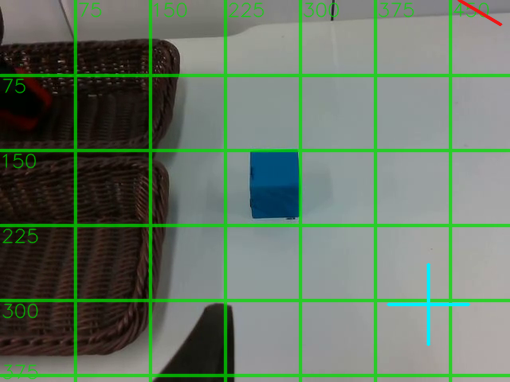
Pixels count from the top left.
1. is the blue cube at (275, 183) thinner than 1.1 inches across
no
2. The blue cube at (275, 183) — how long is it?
2.6 inches
